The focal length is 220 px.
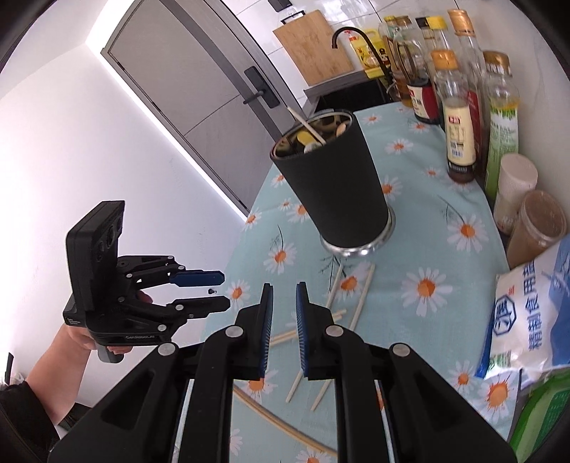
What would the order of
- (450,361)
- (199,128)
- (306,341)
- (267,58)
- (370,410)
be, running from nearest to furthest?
(370,410), (306,341), (450,361), (267,58), (199,128)

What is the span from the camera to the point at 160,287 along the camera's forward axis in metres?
1.298

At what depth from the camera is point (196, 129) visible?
4.403 ft

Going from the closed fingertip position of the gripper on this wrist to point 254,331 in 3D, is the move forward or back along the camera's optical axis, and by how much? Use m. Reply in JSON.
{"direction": "back", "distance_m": 0.047}

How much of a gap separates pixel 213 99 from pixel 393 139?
118.4 cm

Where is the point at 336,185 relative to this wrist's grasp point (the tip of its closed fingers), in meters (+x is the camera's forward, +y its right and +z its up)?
(0.085, 0.053, 0.088)

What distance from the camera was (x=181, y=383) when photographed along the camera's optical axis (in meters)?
0.060

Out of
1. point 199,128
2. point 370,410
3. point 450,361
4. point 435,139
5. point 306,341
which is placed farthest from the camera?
point 199,128

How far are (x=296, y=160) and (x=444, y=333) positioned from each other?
0.777 feet

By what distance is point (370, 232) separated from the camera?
270mm

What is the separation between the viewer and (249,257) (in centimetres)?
41.4

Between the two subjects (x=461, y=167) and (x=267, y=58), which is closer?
(x=461, y=167)

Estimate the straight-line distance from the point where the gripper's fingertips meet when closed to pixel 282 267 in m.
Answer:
0.227

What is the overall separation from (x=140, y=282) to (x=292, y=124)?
122.5cm

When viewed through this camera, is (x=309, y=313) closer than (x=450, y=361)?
Yes

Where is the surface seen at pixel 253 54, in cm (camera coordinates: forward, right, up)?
(84.3, -15.1, 95.0)

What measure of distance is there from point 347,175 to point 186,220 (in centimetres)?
157.3

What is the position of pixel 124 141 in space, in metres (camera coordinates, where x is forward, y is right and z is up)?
(1.123, -1.103, 0.663)

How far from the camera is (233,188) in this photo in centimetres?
175.8

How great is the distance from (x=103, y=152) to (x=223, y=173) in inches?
37.93

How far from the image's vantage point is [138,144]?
3.994ft

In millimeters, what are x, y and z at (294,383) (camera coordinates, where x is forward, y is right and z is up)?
(221, 14, -176)

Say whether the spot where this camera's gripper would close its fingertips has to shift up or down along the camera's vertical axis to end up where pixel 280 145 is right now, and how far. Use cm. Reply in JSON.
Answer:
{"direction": "up", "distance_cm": 15.0}

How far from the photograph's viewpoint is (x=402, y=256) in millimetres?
253

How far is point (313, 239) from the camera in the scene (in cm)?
35.8

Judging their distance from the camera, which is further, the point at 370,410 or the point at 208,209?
the point at 208,209

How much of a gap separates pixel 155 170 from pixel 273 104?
952mm
